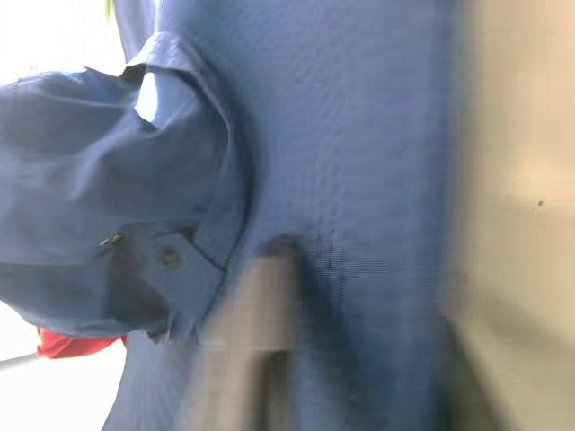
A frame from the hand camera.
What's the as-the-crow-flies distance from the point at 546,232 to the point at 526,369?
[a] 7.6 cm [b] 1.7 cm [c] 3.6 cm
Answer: c
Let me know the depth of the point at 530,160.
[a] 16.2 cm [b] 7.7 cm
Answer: b
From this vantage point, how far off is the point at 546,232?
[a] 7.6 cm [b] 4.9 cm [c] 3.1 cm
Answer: a
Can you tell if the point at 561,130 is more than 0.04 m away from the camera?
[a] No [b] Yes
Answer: b
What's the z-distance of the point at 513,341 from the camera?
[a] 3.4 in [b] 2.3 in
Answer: a
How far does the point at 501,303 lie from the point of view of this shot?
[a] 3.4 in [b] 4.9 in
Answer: a
